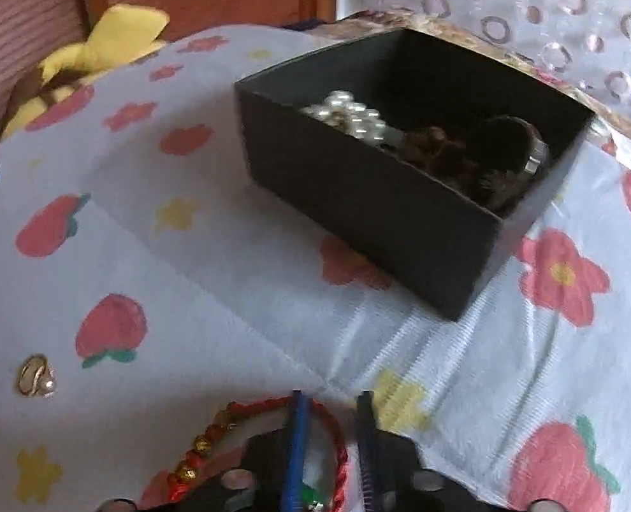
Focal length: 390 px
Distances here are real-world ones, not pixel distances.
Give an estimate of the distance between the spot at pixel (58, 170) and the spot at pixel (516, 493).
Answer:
The spot at pixel (58, 170) and the spot at pixel (516, 493) are 306 mm apart.
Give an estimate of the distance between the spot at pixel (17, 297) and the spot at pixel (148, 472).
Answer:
The spot at pixel (17, 297) and the spot at pixel (148, 472) are 119 mm apart.
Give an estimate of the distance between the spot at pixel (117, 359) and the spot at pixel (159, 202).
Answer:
The spot at pixel (117, 359) and the spot at pixel (159, 202) are 88 mm apart.
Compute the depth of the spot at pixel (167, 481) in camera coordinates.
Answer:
In this image, the depth of the spot at pixel (167, 481) is roughly 105 mm.
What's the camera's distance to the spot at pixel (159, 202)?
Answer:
The spot at pixel (159, 202) lies at roughly 191 mm from the camera.
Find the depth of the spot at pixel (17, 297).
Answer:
The z-distance from the camera to the spot at pixel (17, 297) is 156 mm.
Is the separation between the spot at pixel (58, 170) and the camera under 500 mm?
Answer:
Yes
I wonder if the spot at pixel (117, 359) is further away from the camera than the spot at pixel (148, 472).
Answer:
Yes
